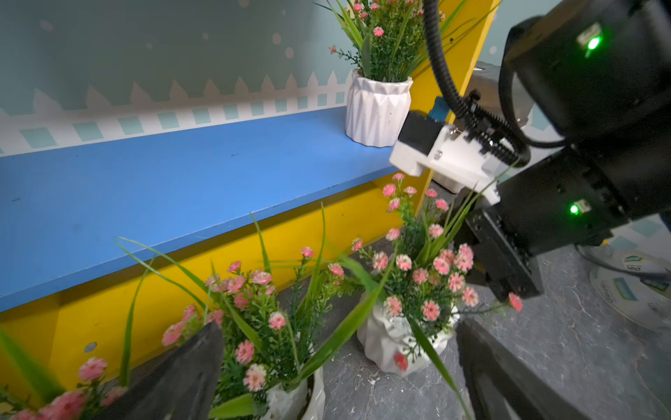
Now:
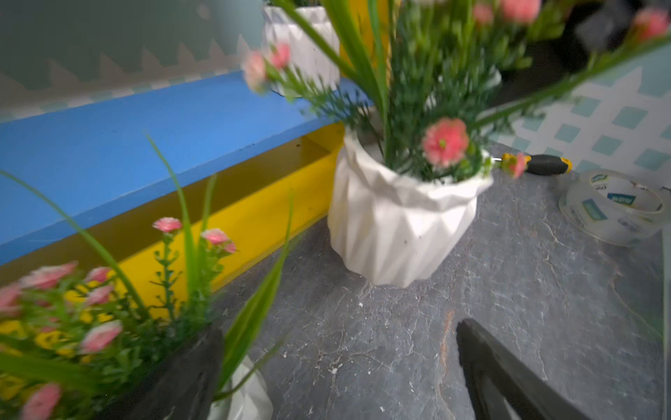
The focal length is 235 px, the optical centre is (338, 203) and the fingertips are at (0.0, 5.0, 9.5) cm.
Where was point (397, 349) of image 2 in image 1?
[427, 376]
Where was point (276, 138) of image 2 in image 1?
[354, 182]
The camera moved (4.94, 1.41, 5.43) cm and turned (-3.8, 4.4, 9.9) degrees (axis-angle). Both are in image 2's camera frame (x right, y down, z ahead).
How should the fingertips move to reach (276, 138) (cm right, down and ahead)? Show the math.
In image 1: (354, 182)
Lens distortion: small
With the camera's turn undone = (354, 182) rotated by (3.8, -4.4, -9.9) degrees = (331, 165)
Disparity in x = 331 − 276 = 55 px
Pixels from centre = 331 − 338 = -7 px
Depth = (focal length × move right − pixels from centre × move ahead) / disparity = (235 × 4.94 − (-7) × 5.43) / 55 = (1160.9 − (-38.01)) / 55 = 1198.91 / 55 = 21.8 cm
Right of the camera ≈ -5.8 cm
Down from the camera ≈ -5.6 cm
From the fingertips = (right, down, depth) − fingertips = (-5.8, -5.6, 21.8) − (0.0, 5.0, 9.5) = (-5.8, -10.6, 12.3) cm
Would closing now pinch that exact spot? no
